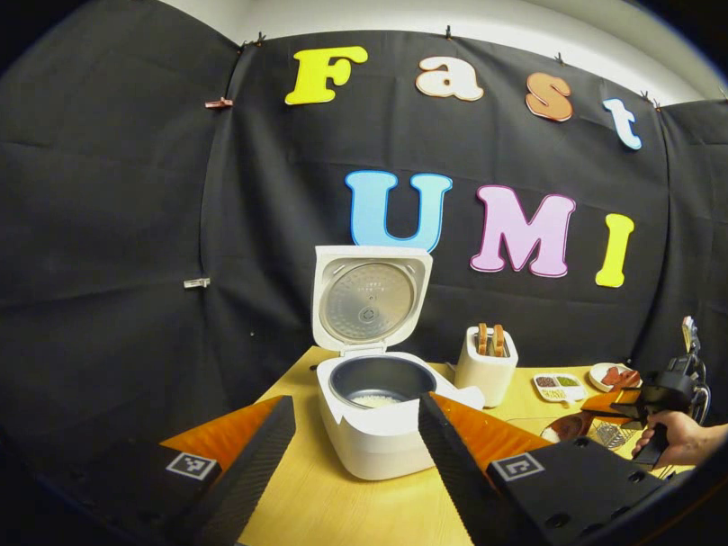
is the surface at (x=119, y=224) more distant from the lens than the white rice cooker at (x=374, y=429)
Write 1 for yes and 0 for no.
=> 1
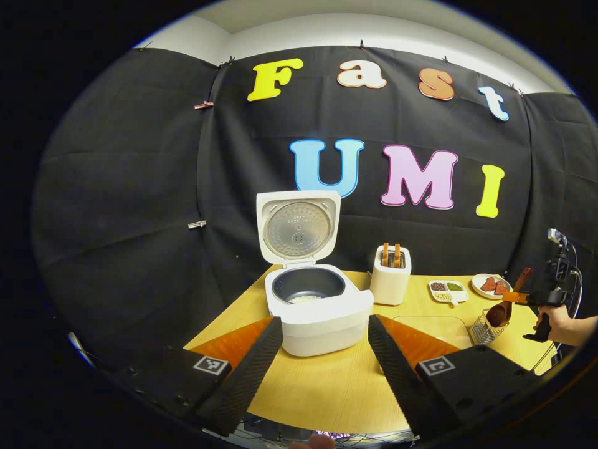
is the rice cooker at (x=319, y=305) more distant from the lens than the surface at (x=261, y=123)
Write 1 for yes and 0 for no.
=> 0
